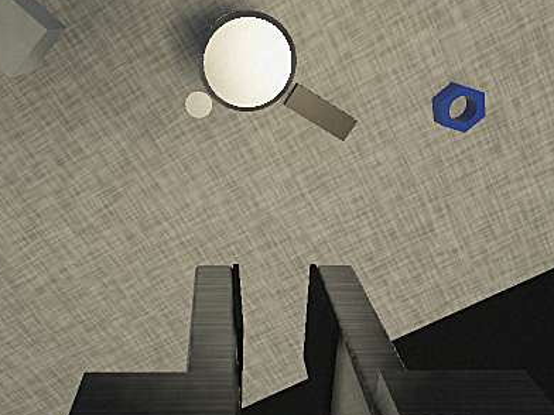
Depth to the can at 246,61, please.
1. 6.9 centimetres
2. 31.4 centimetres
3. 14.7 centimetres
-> 2.
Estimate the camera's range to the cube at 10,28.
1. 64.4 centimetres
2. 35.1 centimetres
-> 2.
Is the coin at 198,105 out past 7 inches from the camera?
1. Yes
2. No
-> 1.
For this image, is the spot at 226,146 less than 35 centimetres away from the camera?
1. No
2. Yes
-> 1.
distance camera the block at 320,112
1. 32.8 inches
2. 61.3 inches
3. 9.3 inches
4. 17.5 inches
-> 4.
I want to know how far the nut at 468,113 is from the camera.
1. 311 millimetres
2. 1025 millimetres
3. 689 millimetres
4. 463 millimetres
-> 4.
